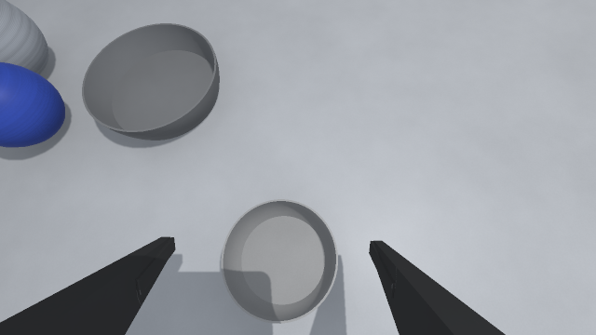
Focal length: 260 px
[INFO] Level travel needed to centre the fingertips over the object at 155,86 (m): 0.156 m
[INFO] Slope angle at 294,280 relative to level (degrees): 0 deg
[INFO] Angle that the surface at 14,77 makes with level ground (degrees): 50 deg
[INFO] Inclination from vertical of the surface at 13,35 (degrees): 13 deg
